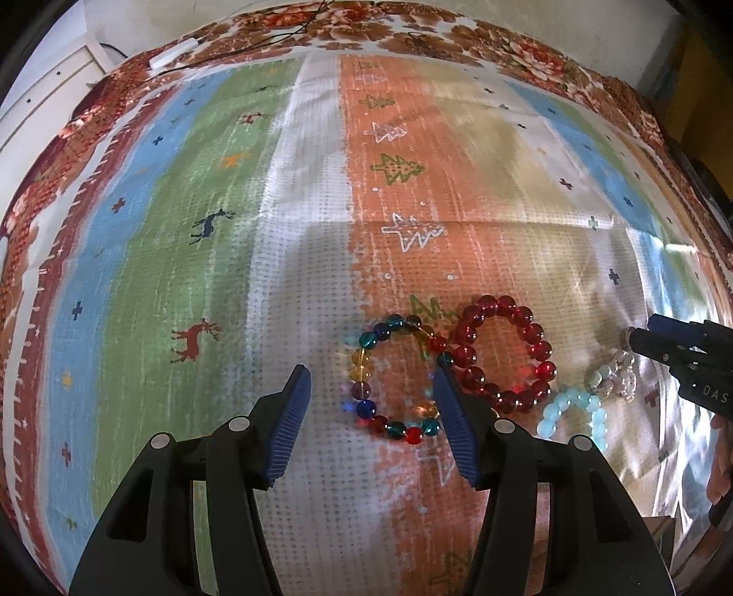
3D distance between pixel (478,531) and pixel (579,308):
17 centimetres
camera range to pixel (221,350):
14 centimetres
farther item, pixel (501,207) vs pixel (478,531):
pixel (501,207)
farther from lens, pixel (333,376) or pixel (607,334):
pixel (607,334)
